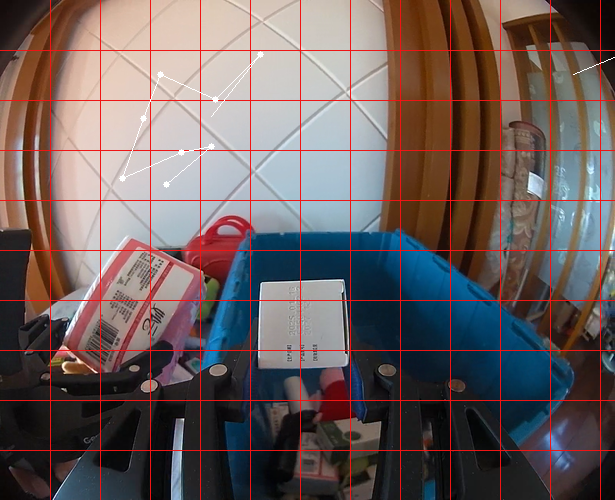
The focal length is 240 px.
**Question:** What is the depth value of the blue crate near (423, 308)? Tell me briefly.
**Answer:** Somewhere near 44.3 cm.

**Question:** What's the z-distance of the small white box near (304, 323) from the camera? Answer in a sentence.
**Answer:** The camera is 8.7 cm from the small white box near (304, 323).

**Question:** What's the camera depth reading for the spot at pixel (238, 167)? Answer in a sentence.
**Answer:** The camera is 69.0 cm from the spot at pixel (238, 167).

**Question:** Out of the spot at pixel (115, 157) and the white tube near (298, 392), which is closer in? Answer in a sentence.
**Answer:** The white tube near (298, 392) is closer.

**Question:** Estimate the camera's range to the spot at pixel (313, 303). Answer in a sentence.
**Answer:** It's roughly 9.1 cm from the lens.

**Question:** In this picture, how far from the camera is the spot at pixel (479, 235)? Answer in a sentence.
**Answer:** I'd estimate 69.9 cm.

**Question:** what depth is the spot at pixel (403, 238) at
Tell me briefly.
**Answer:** Estimated at 53.5 cm.

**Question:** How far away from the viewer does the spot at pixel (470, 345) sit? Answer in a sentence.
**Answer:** That's 29.8 cm.

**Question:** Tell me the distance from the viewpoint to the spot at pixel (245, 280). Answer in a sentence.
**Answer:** It's about 34.5 cm away.

